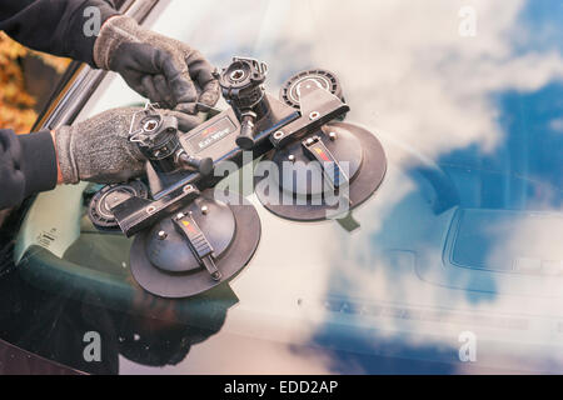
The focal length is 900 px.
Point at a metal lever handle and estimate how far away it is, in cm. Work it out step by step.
Pixel: (198, 243)
Endpoints: (180, 213), (219, 279)
Apparent span = √((219 − 180)² + (279 − 213)²) = 77 px
True span ≈ 7.0 cm
Distance from the camera = focal length × true span / apparent span = 900 × 7.0 / 77 = 81.8 cm
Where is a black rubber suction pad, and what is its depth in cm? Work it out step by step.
Pixel: (179, 261)
Endpoints: (135, 279), (258, 216)
Apparent span = √((258 − 135)² + (279 − 216)²) = 138 px
True span ≈ 12.8 cm
Distance from the camera = focal length × true span / apparent span = 900 × 12.8 / 138 = 83.5 cm
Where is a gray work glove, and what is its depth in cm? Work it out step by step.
Pixel: (105, 146)
Endpoints: (59, 161), (199, 119)
Apparent span = √((199 − 59)² + (161 − 119)²) = 146 px
True span ≈ 15.7 cm
Distance from the camera = focal length × true span / apparent span = 900 × 15.7 / 146 = 96.8 cm
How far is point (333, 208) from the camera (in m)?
0.837
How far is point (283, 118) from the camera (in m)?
0.885
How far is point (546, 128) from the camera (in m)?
0.834
